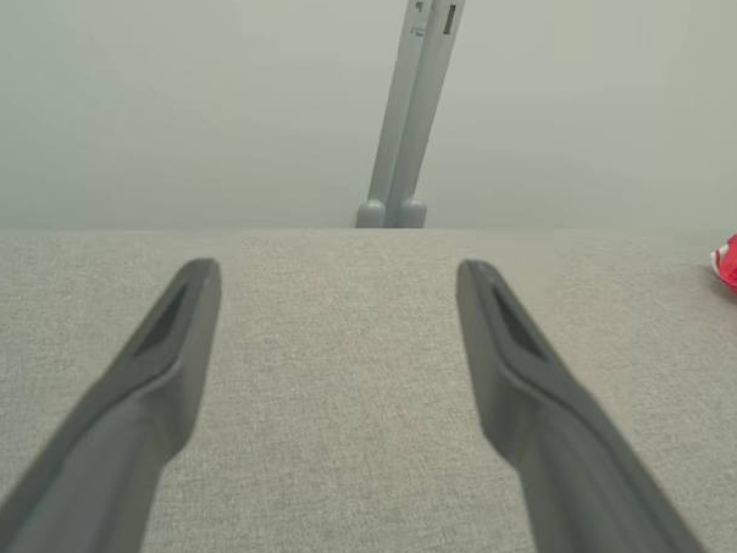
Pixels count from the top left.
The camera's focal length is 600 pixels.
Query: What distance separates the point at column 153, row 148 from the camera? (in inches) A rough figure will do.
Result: 27 inches
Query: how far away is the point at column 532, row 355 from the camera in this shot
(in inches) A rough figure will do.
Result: 3 inches
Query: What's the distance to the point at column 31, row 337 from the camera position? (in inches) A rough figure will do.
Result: 13 inches
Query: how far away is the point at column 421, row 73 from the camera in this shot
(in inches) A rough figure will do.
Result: 29 inches
